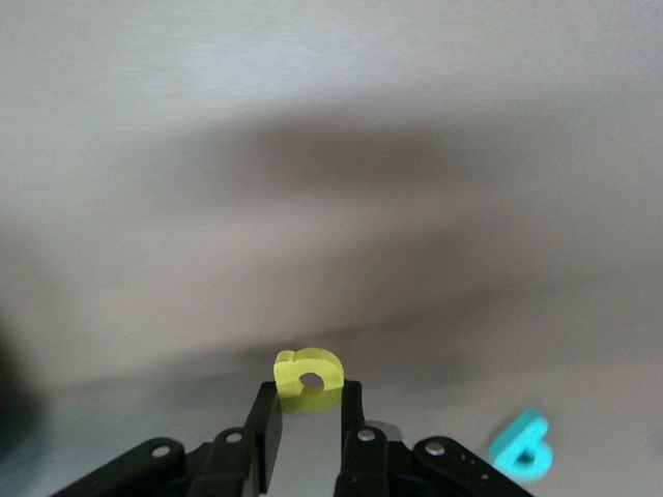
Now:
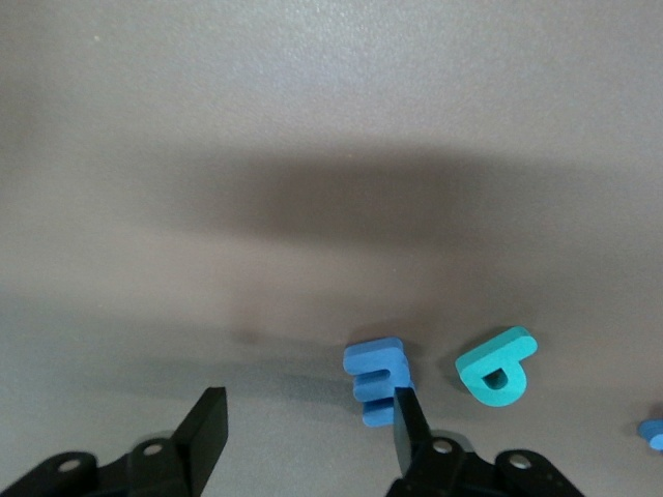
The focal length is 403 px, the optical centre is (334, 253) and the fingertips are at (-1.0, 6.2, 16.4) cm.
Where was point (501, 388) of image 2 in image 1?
[532, 466]
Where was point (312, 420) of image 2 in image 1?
out of view
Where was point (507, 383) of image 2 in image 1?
[534, 461]
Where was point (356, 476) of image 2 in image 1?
out of view
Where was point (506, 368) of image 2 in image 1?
[531, 446]
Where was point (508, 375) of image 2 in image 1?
[534, 453]
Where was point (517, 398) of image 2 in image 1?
[544, 473]
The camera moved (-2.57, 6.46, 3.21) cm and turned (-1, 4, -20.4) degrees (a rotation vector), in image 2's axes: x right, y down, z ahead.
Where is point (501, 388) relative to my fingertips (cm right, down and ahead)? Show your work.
In image 1: (532, 466)
Lens distortion: small
Without the rotation = (532, 466) rotated by (1, -4, 20.4) degrees = (416, 501)
Disparity in y = 501 - 388 = 113 px
Pixels from centre = 501 - 253 = 248 px
Depth = (focal length × move down - pixels from centre × move ahead) / disparity = (403 × 6.46 - 248 × 3.21) / 113 = (2603.38 - 796.08) / 113 = 1807.3 / 113 = 16.0 cm
Right of the camera = (x - centre x) × depth / focal length = (501 - 334) × 16.0 / 403 = 6.6 cm
Down from the camera = (y - centre y) × depth / focal length = (388 - 253) × 16.0 / 403 = 5.4 cm
From the fingertips = (right, down, depth) - fingertips = (6.6, 5.4, 16.0) - (-1.0, 6.2, 16.4) = (7.6, -0.8, -0.4) cm
Between the fingers? no
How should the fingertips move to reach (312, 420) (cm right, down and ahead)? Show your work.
In image 1: out of view, so can't triangulate
Estimated depth ≈ 17.2 cm
Right of the camera = (x - centre x) × depth / focal length = (312 - 334) × 17.2 / 403 = -0.9 cm
Down from the camera = (y - centre y) × depth / focal length = (420 - 253) × 17.2 / 403 = 7.1 cm
From the fingertips = (right, down, depth) - fingertips = (-0.9, 7.1, 17.2) - (-1.0, 6.2, 16.4) = (0.1, 0.9, 0.8) cm
Between the fingers? maybe
